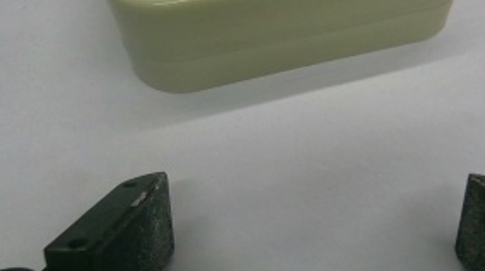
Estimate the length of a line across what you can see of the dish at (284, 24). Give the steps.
True span ≈ 11.1 cm
Edge pixels: (120, 31), (438, 31)
Span in pixels = 438 − 120 = 318 px
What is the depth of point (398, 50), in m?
0.136
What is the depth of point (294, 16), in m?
0.114
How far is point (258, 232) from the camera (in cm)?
10.3
